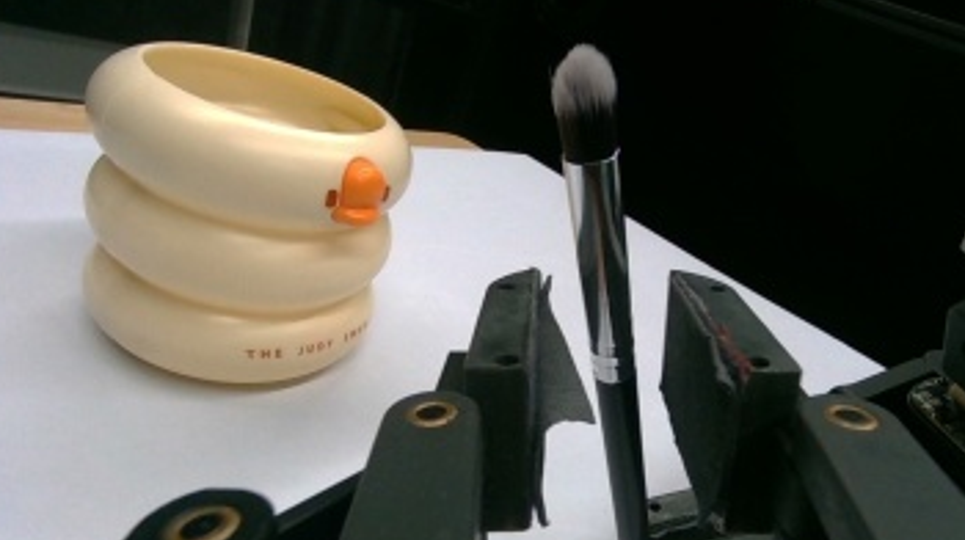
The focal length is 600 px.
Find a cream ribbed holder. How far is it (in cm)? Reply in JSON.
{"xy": [252, 172], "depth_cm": 17.6}
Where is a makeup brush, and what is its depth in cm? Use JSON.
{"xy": [583, 84], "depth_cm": 7.5}
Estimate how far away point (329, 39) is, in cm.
203.8
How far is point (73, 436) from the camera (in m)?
0.179
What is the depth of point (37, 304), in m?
0.219
